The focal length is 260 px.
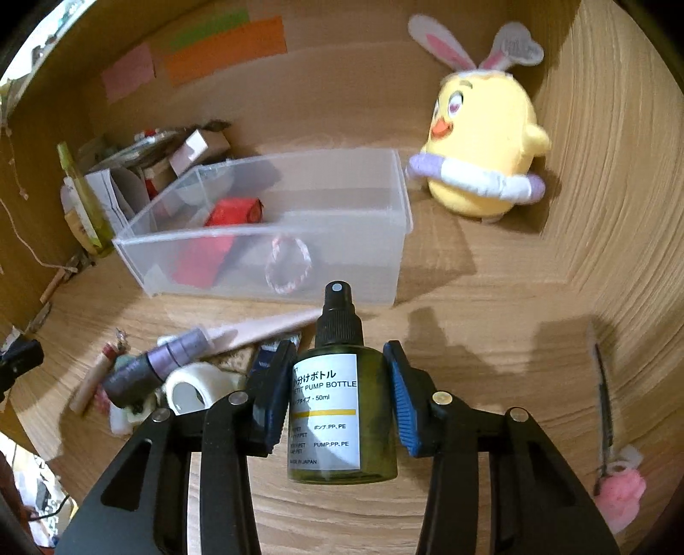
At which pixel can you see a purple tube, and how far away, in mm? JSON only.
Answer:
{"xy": [162, 359], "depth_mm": 138}

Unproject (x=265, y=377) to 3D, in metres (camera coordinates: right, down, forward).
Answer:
(-0.027, 0.035, 0.090)

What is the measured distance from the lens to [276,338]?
180 millimetres

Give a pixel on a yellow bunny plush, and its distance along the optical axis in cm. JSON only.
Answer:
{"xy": [479, 141], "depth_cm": 19.8}

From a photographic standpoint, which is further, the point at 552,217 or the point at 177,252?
the point at 552,217

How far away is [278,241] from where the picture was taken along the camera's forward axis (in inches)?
6.54

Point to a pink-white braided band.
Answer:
(287, 265)

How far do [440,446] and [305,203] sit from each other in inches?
11.96

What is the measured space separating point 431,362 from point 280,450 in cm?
11.3

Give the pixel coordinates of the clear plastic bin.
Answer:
(384,222)

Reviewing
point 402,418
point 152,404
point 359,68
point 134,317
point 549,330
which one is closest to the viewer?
point 402,418

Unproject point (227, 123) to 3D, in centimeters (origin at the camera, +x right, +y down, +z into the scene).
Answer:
(-17.8, -25.7, 34.3)

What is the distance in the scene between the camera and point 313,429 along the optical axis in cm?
7.9

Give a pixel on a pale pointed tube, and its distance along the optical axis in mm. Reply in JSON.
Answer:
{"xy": [274, 326], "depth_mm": 173}

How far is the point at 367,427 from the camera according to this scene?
7.8 cm

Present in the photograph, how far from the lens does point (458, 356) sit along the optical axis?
165 mm

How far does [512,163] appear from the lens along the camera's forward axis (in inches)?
7.62

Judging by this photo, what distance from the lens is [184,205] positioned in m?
0.282

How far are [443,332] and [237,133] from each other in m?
0.408

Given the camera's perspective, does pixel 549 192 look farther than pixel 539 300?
Yes

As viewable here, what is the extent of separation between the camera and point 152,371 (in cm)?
13.2

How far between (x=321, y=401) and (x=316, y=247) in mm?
104

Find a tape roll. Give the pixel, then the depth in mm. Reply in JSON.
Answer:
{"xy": [192, 389], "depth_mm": 126}
